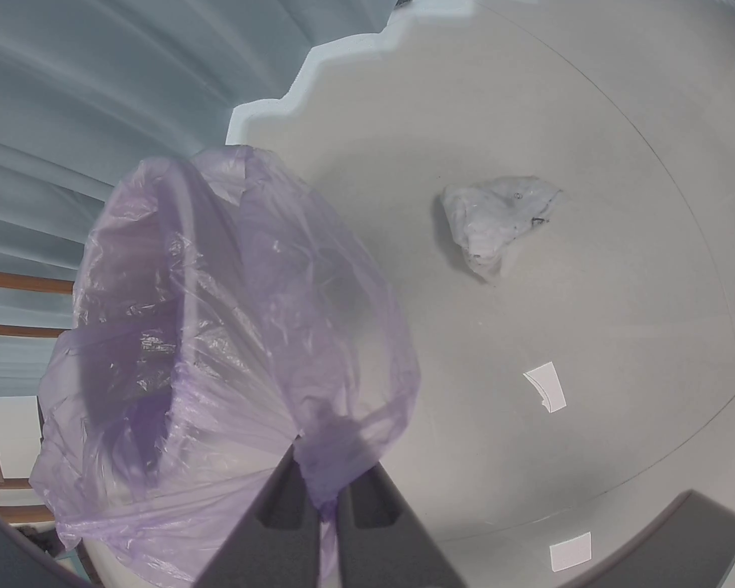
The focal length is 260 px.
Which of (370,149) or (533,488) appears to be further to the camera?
(370,149)

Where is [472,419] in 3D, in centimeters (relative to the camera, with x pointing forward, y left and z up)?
(25.8, -11.7, -13.4)

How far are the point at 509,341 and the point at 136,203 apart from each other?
0.361 meters

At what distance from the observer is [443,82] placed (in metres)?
0.313

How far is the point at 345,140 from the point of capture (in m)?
0.358

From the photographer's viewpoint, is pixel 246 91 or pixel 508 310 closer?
pixel 508 310

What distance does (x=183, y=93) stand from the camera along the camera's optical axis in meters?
0.312

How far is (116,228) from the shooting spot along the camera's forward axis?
14.6 centimetres

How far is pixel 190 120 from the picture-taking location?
33.6 centimetres

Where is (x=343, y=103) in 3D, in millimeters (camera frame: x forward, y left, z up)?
(368, 31, 313)

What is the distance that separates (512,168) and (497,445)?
31.2 cm

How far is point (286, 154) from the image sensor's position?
39.3 centimetres

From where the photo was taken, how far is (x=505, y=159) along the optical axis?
279mm

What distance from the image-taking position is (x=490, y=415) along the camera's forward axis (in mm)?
253

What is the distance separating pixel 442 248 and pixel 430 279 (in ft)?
0.129

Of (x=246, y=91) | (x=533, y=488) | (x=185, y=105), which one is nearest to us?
(x=533, y=488)

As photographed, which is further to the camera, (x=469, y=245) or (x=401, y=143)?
(x=401, y=143)

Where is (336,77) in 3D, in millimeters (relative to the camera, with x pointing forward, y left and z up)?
(379, 44, 388)

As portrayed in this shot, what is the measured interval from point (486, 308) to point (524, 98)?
0.287 m

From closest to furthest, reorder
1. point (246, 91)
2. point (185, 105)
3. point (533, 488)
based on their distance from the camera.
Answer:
point (533, 488), point (185, 105), point (246, 91)

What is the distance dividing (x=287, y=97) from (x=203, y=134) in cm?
17.7

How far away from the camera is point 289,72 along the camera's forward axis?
36.1 cm

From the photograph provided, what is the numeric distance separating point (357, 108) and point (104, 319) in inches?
17.00
